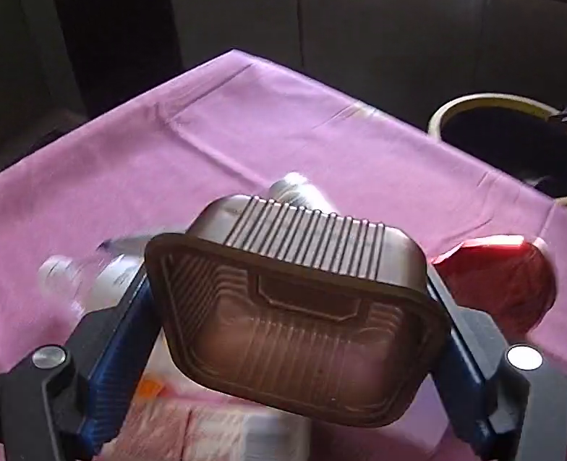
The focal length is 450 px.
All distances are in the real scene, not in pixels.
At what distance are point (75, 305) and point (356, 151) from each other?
28.6 cm

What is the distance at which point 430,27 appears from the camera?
79.5 centimetres

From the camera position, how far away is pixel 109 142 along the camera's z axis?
0.437m

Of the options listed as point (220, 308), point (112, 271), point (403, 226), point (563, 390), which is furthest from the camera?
point (403, 226)

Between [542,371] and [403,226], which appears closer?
[542,371]

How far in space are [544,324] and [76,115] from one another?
1.915 metres

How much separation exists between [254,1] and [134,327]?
1.026m

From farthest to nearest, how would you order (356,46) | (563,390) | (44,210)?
1. (356,46)
2. (44,210)
3. (563,390)

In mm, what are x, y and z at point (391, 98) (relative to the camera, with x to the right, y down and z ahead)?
(249, -297, 967)

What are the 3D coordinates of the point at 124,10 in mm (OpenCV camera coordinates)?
(-494, -655, 1177)

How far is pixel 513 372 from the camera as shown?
2.71 inches

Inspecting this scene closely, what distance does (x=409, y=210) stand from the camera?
14.26 inches

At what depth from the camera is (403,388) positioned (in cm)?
10.4

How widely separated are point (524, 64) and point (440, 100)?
0.214m

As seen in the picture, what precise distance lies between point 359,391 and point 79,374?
0.236ft

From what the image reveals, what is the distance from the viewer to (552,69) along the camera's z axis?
72.1cm

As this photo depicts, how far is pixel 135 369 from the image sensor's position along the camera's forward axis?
9.0cm

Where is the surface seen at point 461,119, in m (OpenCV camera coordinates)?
(0.244, -0.145, 0.560)

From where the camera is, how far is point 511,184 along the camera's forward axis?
0.371m

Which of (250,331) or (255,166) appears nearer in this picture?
(250,331)

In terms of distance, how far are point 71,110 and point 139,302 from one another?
192.3 centimetres

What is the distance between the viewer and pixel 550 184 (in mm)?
547

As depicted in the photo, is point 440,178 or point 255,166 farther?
point 255,166
